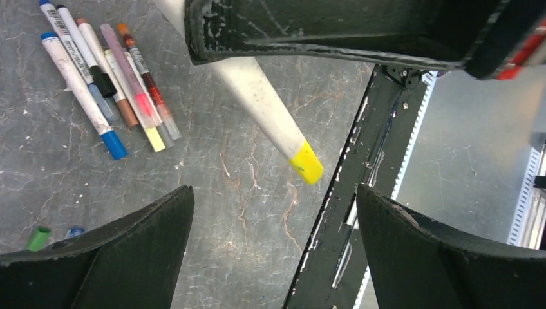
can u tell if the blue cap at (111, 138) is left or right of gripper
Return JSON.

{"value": "left"}

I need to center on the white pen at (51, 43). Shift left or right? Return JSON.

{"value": "left"}

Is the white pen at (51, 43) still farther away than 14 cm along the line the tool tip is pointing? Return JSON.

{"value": true}

